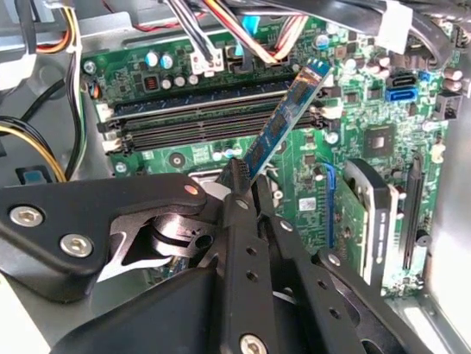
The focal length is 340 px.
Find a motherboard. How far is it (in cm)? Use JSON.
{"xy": [353, 174], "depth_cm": 21.8}
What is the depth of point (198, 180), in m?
0.261
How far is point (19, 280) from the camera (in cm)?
7.2
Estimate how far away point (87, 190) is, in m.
0.091
